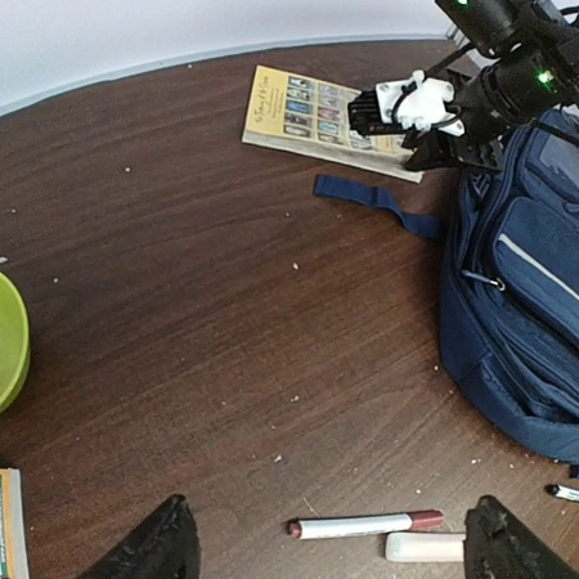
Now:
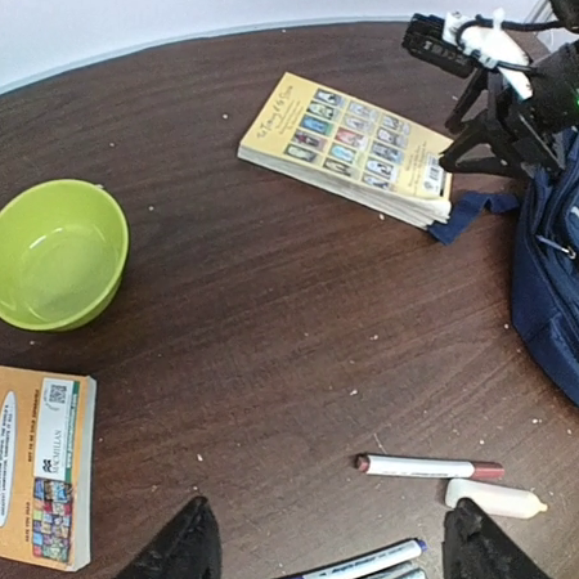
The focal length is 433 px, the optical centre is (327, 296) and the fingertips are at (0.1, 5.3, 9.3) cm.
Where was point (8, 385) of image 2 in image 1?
out of view
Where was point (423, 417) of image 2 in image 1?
[354, 475]
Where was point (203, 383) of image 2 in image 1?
[124, 464]
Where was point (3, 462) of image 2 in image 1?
out of view
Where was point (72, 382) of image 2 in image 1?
out of view
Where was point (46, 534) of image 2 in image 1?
out of view
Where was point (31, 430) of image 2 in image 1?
out of view
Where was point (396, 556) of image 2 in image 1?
out of view
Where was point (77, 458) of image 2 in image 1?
[11, 552]
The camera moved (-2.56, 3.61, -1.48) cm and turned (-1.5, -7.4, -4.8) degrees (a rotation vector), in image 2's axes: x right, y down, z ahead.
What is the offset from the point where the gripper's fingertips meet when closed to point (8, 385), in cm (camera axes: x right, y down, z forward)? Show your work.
In image 1: out of view, so can't triangulate
Depth by eye ≈ 23.6 cm
Right of the camera ≈ -21.7 cm
Down from the camera ≈ 6.0 cm
From the fingertips = (right, down, depth) − fingertips = (-21.7, 6.0, 23.6) − (0.1, 5.3, 9.3) = (-21.8, 0.7, 14.3) cm
Between the fingers? no
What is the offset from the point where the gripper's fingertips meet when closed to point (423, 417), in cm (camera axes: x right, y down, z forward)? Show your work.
In image 1: (354, 475)
Lens distortion: too large to triangulate
Depth by eye ≈ 32.3 cm
Right of the camera ≈ 7.5 cm
Down from the camera ≈ 9.4 cm
From the fingertips = (right, down, depth) − fingertips = (7.5, 9.4, 32.3) − (0.1, 5.3, 9.3) = (7.4, 4.1, 23.0) cm
Between the fingers? no
